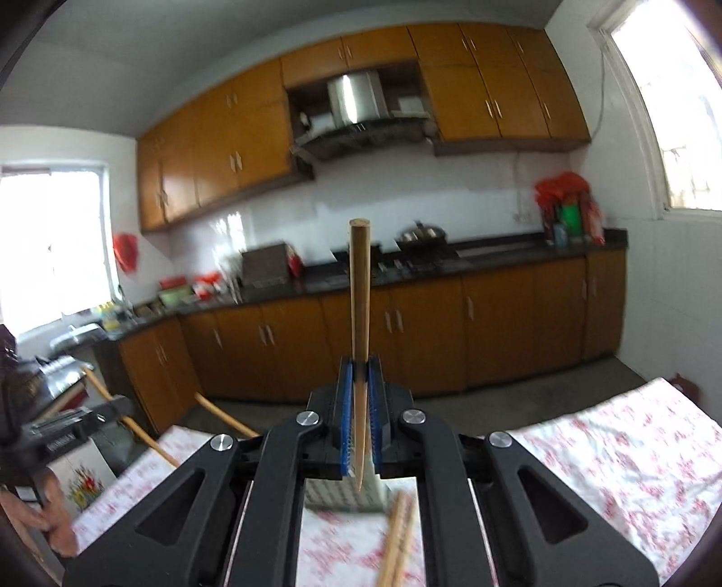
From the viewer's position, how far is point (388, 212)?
1877 millimetres

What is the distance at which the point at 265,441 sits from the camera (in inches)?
2.61

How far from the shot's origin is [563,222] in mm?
1467

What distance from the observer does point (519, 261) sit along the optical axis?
127.3cm

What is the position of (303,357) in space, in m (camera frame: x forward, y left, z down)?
(1.581, 0.335, 0.374)

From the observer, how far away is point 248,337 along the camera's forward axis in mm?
1622

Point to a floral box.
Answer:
(86, 488)

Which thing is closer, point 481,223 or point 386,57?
point 386,57

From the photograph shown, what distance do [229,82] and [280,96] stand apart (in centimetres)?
51.9

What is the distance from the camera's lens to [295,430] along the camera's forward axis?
7.2 cm

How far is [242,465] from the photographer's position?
0.206 ft

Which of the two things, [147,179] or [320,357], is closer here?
[320,357]

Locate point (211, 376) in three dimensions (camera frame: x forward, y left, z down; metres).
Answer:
(1.769, 1.088, 0.602)

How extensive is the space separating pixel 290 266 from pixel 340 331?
74.7cm

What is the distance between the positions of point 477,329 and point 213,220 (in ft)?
7.21

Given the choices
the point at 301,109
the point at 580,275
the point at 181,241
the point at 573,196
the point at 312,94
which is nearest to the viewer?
the point at 580,275

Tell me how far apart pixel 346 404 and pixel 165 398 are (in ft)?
6.53

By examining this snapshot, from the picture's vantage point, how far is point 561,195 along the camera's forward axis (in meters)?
1.40
